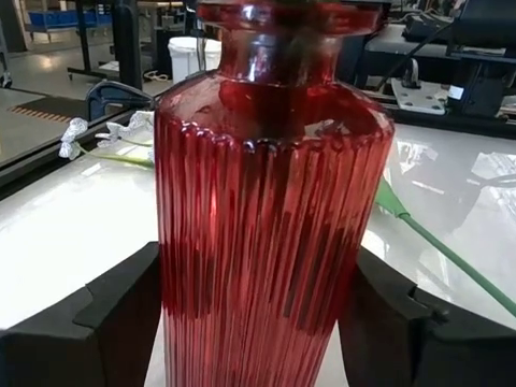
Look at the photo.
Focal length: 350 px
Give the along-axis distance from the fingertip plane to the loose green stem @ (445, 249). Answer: 8.3 centimeters
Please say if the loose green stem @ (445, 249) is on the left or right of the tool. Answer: Right
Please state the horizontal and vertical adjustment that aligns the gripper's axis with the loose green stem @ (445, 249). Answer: 12.9 centimeters to the right / 4.3 centimeters down
